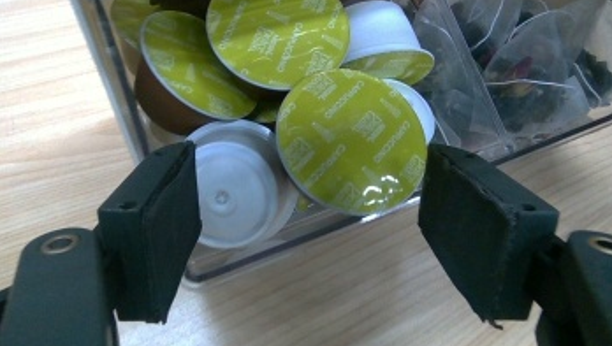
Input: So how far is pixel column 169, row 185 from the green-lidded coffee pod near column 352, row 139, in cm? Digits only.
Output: 6.5
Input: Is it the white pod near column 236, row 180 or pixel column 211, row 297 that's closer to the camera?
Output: white pod near column 236, row 180
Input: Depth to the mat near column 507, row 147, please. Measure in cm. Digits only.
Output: No mat in view.
